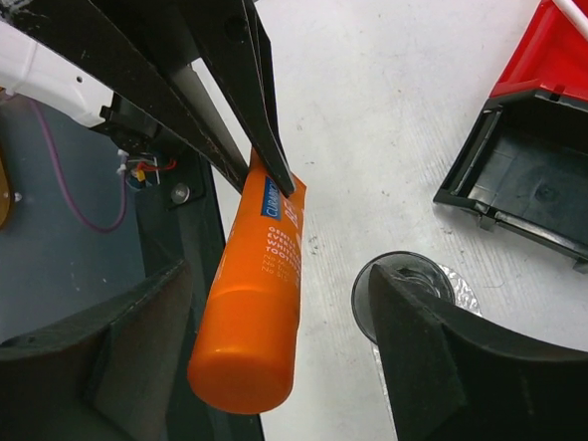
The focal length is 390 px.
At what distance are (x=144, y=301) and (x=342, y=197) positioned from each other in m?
0.39

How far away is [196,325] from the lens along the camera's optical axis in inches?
20.34

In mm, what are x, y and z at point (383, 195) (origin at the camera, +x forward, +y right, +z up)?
(457, 104, 29)

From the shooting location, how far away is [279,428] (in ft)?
1.48

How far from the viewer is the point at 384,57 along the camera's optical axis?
0.49m

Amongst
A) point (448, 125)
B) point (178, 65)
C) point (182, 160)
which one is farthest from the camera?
point (182, 160)

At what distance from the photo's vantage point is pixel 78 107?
0.42m

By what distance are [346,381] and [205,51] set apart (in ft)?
1.29

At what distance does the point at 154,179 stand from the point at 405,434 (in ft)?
1.81

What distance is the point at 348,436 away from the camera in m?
0.42

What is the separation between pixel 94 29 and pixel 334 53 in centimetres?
45.0

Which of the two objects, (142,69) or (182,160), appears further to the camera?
(182,160)

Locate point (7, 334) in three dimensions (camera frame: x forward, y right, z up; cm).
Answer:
(65.0, -48.9, -19.5)

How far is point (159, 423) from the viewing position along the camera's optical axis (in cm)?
11.4

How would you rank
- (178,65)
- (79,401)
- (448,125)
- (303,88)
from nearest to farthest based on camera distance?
(79,401)
(178,65)
(448,125)
(303,88)

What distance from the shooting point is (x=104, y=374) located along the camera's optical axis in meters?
0.08

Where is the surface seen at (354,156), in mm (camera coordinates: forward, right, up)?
(480, 74, 78)

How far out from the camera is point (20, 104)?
743mm

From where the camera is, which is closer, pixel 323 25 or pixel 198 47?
pixel 198 47

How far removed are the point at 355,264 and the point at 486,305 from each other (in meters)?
0.14

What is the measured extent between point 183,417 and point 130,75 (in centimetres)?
48.7

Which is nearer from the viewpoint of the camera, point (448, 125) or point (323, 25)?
point (448, 125)

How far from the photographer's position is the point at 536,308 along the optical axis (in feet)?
1.25
